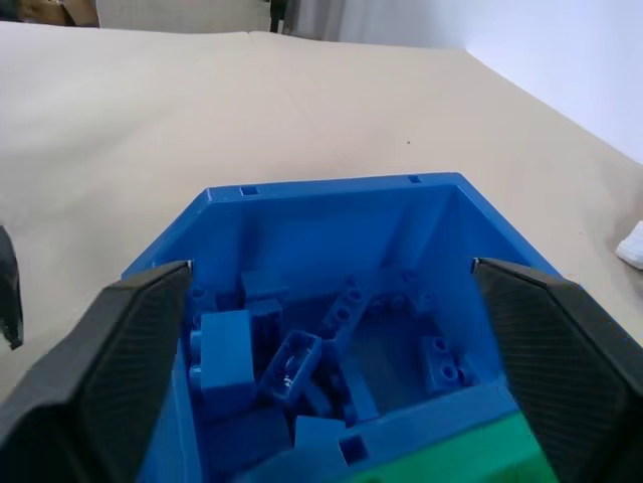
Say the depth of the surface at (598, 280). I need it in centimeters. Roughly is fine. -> ~32 centimeters
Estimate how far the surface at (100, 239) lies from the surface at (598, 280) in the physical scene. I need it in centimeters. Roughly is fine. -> ~38 centimeters
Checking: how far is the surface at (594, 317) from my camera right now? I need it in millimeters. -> ~67 millimeters
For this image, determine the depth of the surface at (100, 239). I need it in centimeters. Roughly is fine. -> ~26 centimeters
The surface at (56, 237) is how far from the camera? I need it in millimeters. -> ~255 millimeters
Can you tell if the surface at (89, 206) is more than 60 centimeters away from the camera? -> no
